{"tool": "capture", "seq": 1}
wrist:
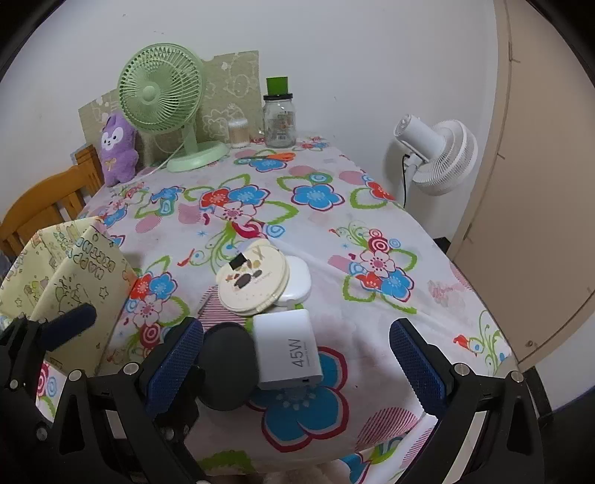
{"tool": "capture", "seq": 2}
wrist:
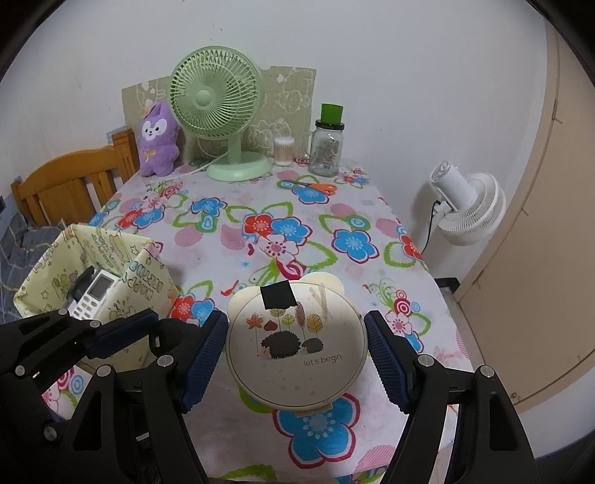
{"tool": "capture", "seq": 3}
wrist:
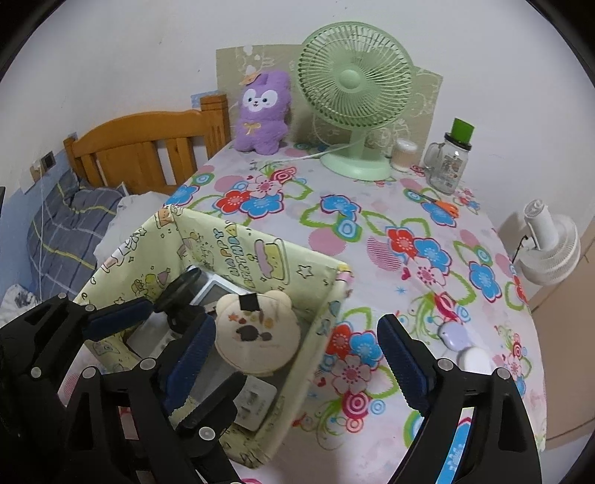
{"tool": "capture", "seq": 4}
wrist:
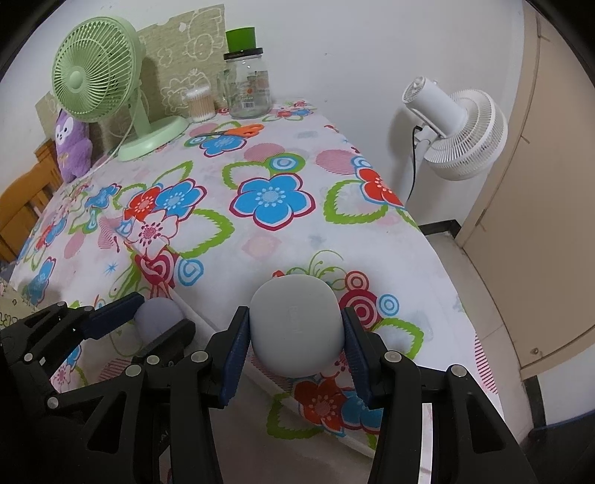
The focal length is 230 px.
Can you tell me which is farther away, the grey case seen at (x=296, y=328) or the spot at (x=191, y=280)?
the spot at (x=191, y=280)
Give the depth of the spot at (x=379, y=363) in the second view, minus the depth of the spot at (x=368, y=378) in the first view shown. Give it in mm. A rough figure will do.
-66 mm
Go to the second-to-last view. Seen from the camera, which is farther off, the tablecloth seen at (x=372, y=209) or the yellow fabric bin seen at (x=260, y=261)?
the tablecloth
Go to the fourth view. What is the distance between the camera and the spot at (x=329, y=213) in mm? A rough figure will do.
200 mm
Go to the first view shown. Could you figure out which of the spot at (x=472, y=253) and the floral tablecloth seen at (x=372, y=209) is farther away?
the spot at (x=472, y=253)
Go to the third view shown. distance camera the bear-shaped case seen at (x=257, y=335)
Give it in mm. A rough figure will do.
179 mm
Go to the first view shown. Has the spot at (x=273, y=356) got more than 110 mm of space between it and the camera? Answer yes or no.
yes
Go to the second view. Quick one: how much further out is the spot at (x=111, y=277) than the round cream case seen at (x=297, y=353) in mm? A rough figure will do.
142 mm
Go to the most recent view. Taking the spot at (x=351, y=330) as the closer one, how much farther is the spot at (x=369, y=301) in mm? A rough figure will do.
53 mm
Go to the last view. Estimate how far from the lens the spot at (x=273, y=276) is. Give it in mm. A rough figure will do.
163 mm
